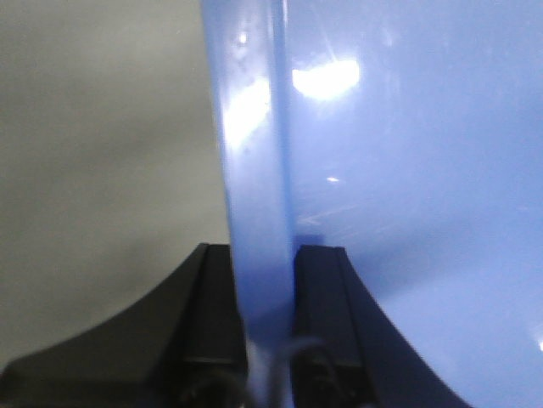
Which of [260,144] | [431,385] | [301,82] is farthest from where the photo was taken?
[301,82]

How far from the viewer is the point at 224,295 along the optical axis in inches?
3.60

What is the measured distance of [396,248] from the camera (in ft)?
0.437

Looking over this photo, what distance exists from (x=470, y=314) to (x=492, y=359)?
2.1 centimetres

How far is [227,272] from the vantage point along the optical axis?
9.9cm

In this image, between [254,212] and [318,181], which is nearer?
[254,212]

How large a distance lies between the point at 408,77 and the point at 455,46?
1.6cm

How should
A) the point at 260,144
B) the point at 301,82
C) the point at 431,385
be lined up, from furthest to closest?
the point at 301,82
the point at 260,144
the point at 431,385

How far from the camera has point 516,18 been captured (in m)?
0.119

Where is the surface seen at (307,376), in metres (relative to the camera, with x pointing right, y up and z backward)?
(0.008, -0.033, -0.073)

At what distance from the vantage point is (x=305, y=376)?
74 mm

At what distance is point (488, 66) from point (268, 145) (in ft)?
0.254

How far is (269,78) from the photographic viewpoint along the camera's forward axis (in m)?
0.080

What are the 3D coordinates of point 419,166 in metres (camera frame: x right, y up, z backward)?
(0.047, 0.006, -0.126)

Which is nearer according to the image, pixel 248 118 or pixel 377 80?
pixel 248 118

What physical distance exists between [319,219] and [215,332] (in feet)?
0.185

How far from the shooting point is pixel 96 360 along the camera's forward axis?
0.060m

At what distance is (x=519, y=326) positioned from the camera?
0.144 metres

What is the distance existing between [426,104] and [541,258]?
67 millimetres

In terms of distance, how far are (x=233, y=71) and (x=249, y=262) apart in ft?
0.127

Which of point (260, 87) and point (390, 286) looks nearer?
point (260, 87)

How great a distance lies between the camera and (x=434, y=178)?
128 millimetres

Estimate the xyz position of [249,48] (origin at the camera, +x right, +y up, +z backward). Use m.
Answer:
(-0.002, 0.025, -0.077)
